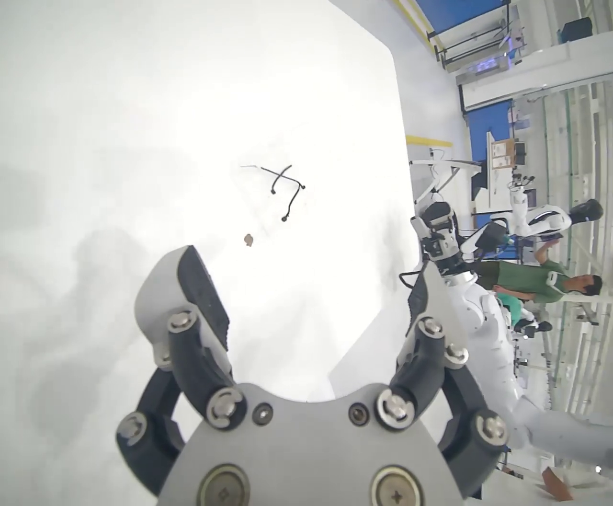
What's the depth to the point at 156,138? I'd estimate 19.2 centimetres.
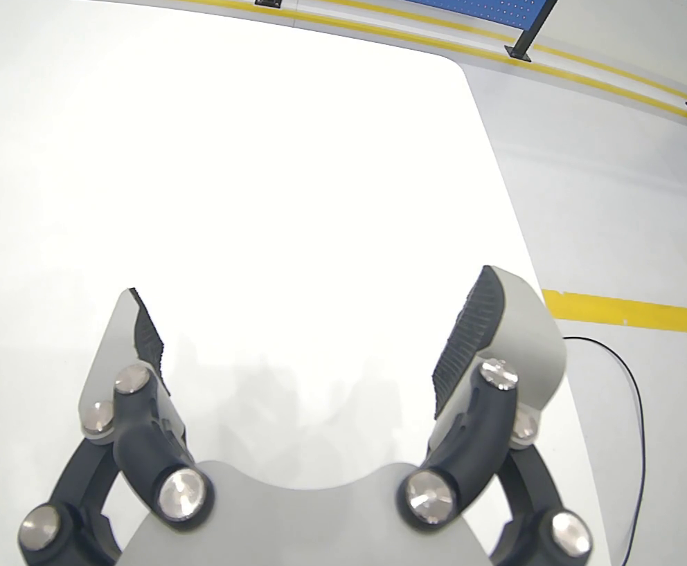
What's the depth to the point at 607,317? I'd estimate 111.2 centimetres.
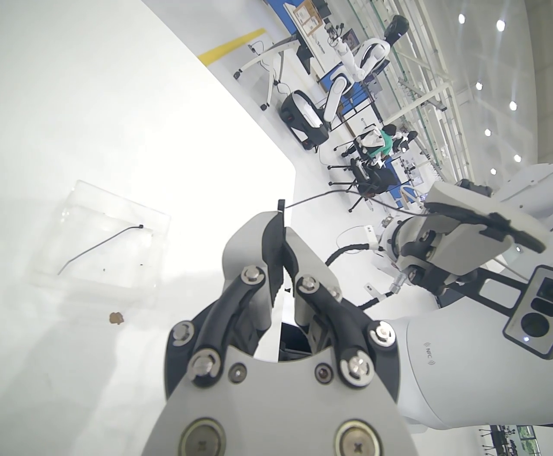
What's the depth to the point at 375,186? I'd estimate 342.3 centimetres.
